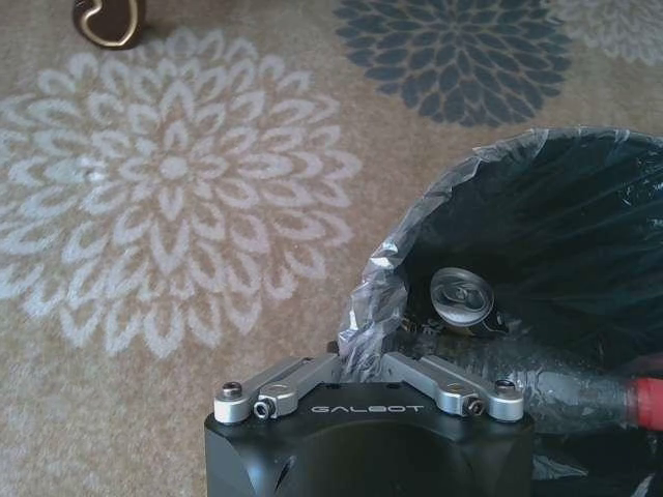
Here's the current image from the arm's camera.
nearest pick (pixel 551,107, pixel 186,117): pixel 186,117
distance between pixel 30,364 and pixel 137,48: 41.4 centimetres
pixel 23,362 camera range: 39.5 centimetres
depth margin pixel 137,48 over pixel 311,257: 7.1 centimetres
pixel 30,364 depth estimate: 39.5 centimetres
